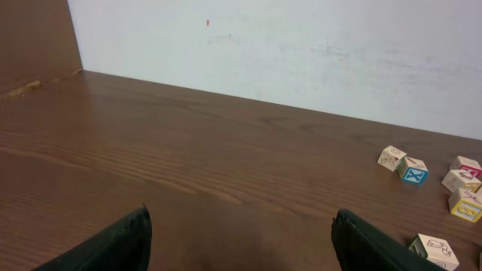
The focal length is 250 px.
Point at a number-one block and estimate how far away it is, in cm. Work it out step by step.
Location: (412, 168)
Edge pixels: (410, 182), (416, 159)
Span in pixels = √((416 − 410)² + (182 − 159)²) = 24 px
Actual span ≈ 4.0 cm
Depth = focal length × actual span ÷ span in pixels = 250 × 4.0 ÷ 24 = 41.7 cm
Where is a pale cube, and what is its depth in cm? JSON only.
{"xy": [431, 247], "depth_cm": 26.2}
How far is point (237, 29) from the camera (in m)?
0.545
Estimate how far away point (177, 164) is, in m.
0.379
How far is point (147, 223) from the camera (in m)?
0.094
